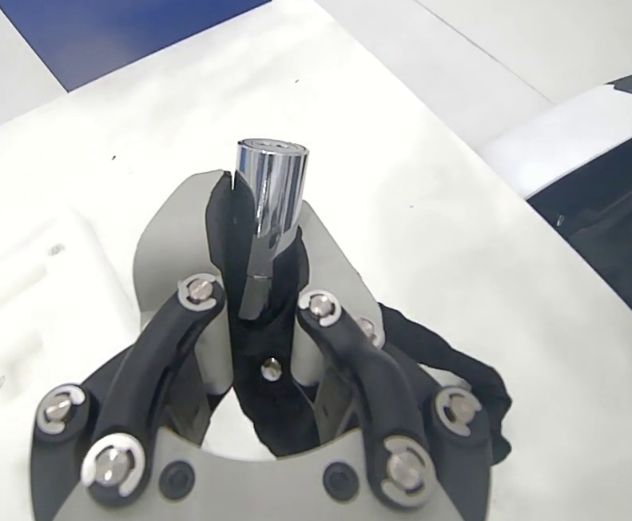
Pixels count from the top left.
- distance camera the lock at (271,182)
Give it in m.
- about 0.104m
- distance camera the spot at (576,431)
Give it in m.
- about 0.276m
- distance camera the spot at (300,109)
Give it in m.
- about 0.449m
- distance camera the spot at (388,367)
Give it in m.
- about 0.083m
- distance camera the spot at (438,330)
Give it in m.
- about 0.318m
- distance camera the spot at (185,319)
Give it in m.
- about 0.082m
